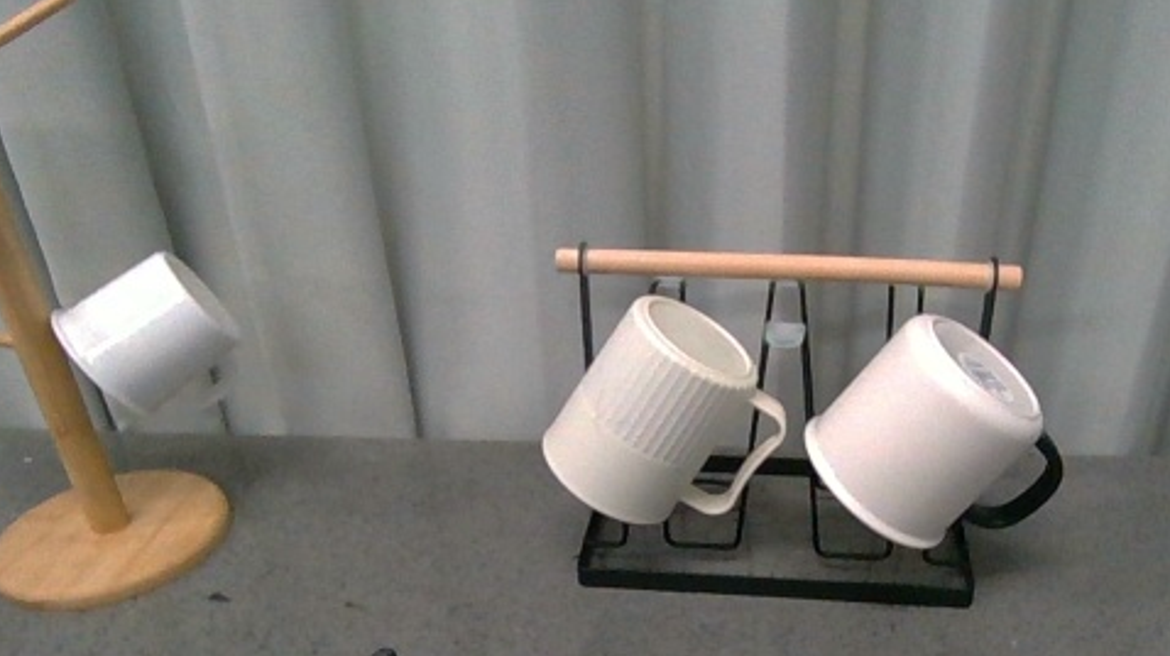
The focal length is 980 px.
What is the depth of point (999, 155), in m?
0.605
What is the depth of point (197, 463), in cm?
67.8
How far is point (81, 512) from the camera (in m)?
0.610
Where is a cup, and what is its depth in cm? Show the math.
Position in the image: (664, 390)
Edges: (607, 515), (731, 336)
Size in pixels = √((731 - 607)² + (515 - 336)²) = 218 px
Physical size ≈ 11.6 cm
Depth = focal length · physical size / size in pixels = 980 · 11.6 / 218 = 52.1 cm
